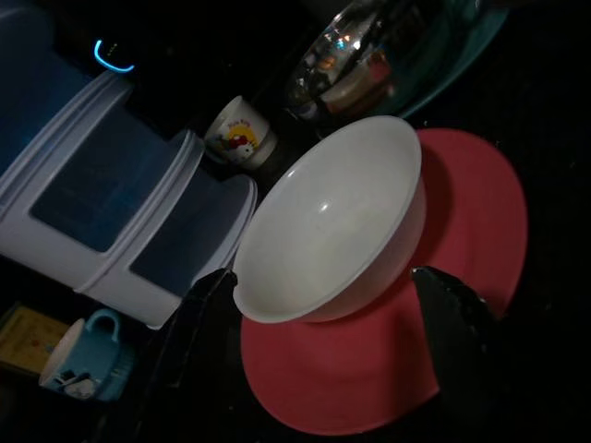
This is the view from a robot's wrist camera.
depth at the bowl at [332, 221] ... 0.268 m.
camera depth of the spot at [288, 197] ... 0.280 m.
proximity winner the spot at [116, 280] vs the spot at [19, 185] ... The spot at [19, 185].
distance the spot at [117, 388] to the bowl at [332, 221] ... 0.275 m.
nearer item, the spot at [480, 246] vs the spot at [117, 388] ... The spot at [480, 246].
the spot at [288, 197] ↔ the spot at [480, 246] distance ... 0.142 m.
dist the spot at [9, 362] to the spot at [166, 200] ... 0.281 m.
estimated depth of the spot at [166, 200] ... 0.357 m.
